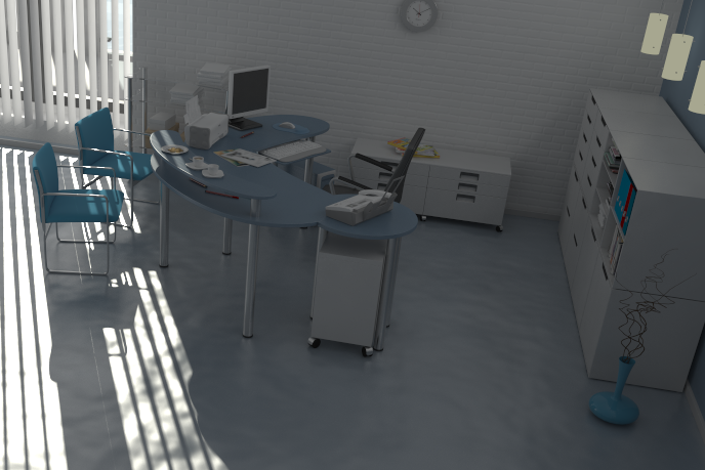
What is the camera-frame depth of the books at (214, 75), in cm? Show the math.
Edges: (197, 76), (227, 75)
True size parallel to the image plane ≈ 24.1 cm
Size in the image = √((227 − 197)² + (76 − 75)²) = 30 px
Focal length ≈ 910 px
Depth = focal length × true size ÷ size in the image = 910 × 24.1 ÷ 30 = 731.0 cm
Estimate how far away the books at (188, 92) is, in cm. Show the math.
Edges: (169, 93), (201, 92)
True size parallel to the image plane ≈ 25.6 cm
Size in the image = √((201 − 169)² + (93 − 92)²) = 32 px
Depth = focal length × true size ÷ size in the image = 910 × 25.6 ÷ 32 = 728.0 cm
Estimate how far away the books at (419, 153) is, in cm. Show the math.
Edges: (398, 151), (438, 152)
True size parallel to the image plane ≈ 31.2 cm
Size in the image = √((438 − 398)² + (152 − 151)²) = 40 px
Depth = focal length × true size ÷ size in the image = 910 × 31.2 ÷ 40 = 709.8 cm
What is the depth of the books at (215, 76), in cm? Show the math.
Edges: (197, 78), (228, 76)
True size parallel to the image plane ≈ 24.1 cm
Size in the image = √((228 − 197)² + (78 − 76)²) = 31 px
Depth = focal length × true size ÷ size in the image = 910 × 24.1 ÷ 31 = 707.5 cm
